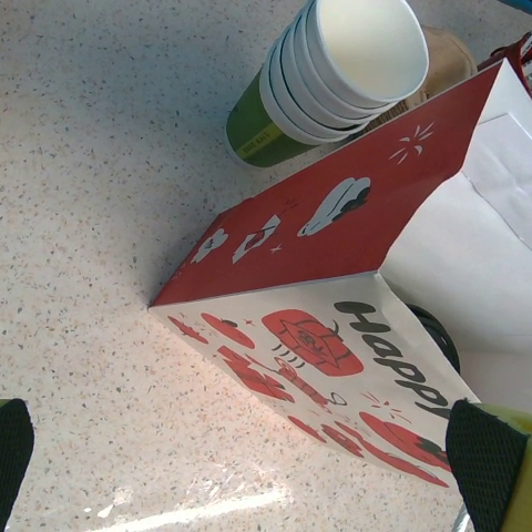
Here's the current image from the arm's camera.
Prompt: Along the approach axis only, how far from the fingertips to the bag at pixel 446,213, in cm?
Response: 15.6

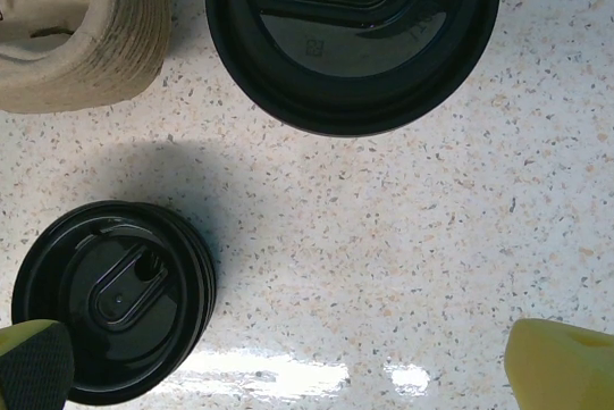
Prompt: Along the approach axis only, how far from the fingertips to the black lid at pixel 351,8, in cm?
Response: 6.4

